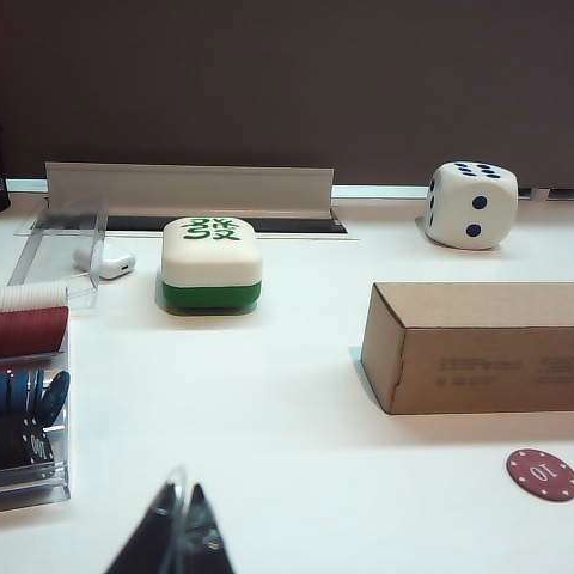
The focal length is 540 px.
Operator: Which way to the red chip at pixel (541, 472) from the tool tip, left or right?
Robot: right
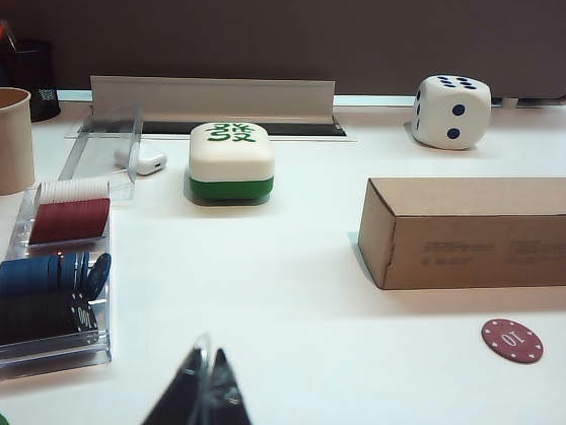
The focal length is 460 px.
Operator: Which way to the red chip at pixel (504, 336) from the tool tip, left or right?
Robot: right
